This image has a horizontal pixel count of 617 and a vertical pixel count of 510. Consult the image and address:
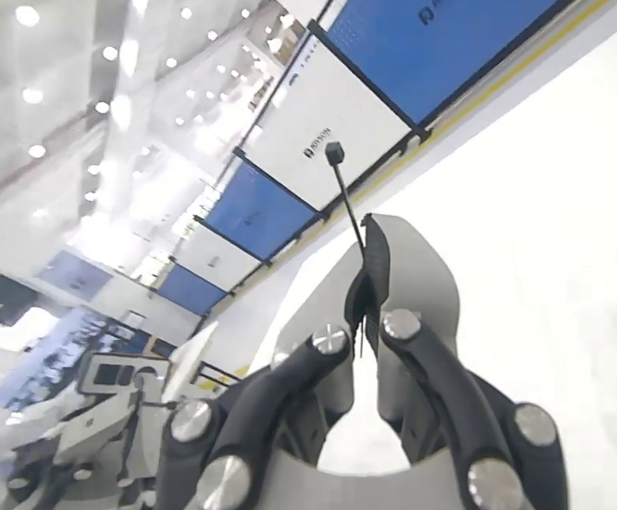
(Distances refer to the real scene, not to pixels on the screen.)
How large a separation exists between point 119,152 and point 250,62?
2.56 m

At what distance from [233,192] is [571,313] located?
3.76 metres

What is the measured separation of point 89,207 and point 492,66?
6.25 metres

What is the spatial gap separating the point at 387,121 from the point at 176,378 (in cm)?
221.1

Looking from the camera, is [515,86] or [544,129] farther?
[515,86]

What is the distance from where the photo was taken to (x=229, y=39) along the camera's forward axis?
5969mm

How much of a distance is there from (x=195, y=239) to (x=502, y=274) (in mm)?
4623

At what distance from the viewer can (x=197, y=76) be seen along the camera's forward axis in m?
6.03

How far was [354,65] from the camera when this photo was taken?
2400 millimetres

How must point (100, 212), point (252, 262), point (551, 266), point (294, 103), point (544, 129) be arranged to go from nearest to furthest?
point (551, 266)
point (544, 129)
point (294, 103)
point (252, 262)
point (100, 212)

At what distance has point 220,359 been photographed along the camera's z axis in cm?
370.8

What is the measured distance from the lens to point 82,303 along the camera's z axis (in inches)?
215.05

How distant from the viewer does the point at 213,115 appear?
20.436ft

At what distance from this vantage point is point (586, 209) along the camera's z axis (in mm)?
251

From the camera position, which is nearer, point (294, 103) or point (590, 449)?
point (590, 449)

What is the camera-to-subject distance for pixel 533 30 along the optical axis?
183.3cm

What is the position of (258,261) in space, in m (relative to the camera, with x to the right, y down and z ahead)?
(-0.530, 0.068, 4.609)

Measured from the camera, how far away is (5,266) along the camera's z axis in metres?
5.23

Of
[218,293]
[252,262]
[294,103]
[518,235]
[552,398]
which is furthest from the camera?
[218,293]

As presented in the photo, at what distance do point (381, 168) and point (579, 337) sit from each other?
294.2 centimetres

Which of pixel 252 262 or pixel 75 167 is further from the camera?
pixel 75 167

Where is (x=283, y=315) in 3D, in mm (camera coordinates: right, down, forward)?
(-37, 131, 801)

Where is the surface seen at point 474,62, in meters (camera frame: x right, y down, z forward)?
(1.117, -1.268, 2.101)
